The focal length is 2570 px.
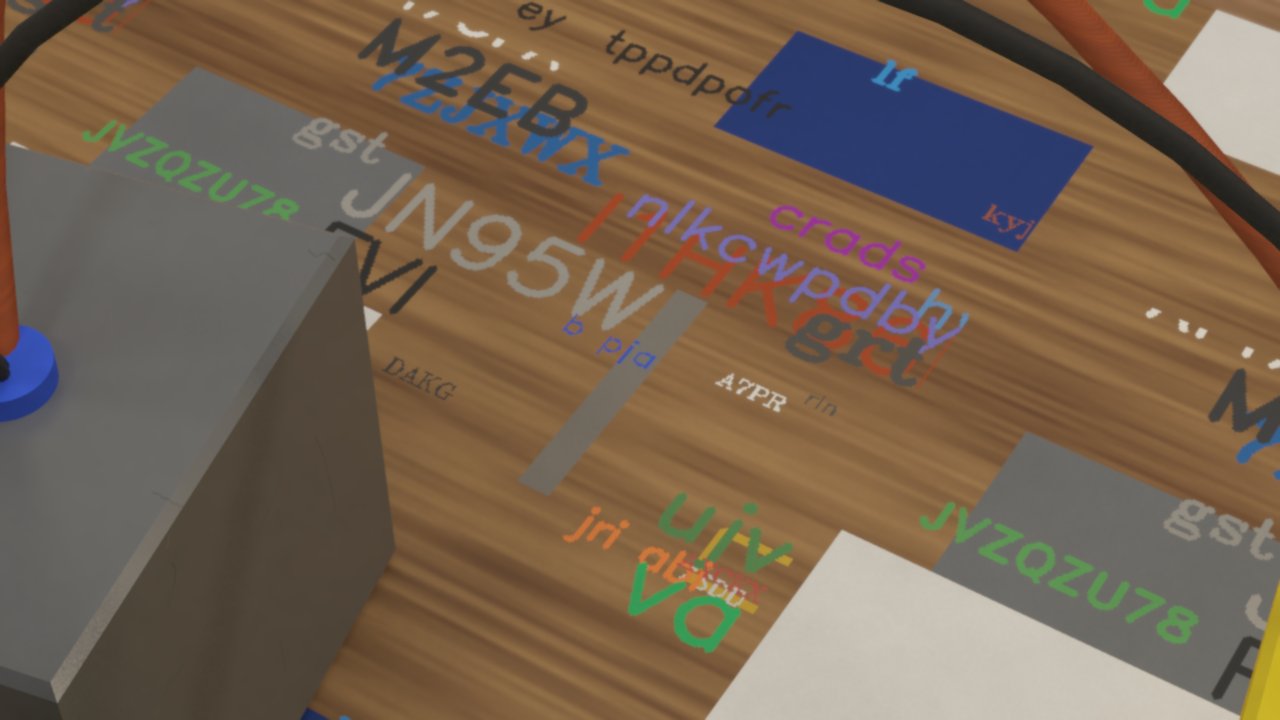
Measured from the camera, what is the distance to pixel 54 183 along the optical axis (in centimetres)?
48.0

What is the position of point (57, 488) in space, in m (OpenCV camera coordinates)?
(-0.098, 0.022, 0.431)

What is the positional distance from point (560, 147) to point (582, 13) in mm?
50

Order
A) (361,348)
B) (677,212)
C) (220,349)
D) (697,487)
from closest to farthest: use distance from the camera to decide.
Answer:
(220,349)
(361,348)
(697,487)
(677,212)

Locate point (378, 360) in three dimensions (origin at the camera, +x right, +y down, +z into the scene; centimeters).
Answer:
(-5.9, 0.0, 58.0)

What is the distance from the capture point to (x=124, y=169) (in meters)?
0.623

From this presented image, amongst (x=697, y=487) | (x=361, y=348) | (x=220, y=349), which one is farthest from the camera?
(x=697, y=487)

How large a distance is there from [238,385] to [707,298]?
0.170 m

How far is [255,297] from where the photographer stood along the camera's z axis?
0.460 metres

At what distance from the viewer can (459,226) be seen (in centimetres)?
60.9

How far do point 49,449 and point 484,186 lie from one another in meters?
0.200

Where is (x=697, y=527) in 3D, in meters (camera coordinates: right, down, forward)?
(0.012, 0.036, 0.548)

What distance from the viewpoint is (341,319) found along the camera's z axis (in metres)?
0.477

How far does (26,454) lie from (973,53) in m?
0.298

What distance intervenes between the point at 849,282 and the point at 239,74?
0.166 meters

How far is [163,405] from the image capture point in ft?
1.455

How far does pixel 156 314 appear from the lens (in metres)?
0.458

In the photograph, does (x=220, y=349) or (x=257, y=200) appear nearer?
(x=220, y=349)

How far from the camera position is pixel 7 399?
0.438m

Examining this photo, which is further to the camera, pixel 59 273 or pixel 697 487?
pixel 697 487

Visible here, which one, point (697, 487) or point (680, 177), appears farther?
point (680, 177)

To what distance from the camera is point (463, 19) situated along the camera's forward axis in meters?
0.659
